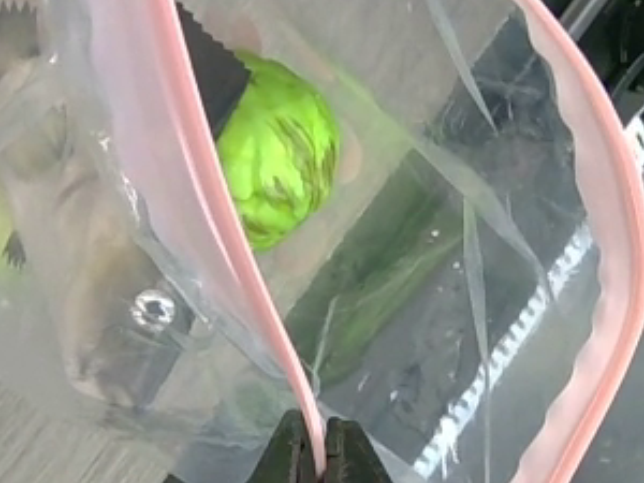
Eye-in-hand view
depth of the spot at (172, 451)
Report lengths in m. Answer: Around 0.422 metres.
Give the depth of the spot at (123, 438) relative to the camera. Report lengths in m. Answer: The spot at (123, 438) sits about 0.405 metres away.
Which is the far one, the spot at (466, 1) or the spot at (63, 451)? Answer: Probably the spot at (466, 1).
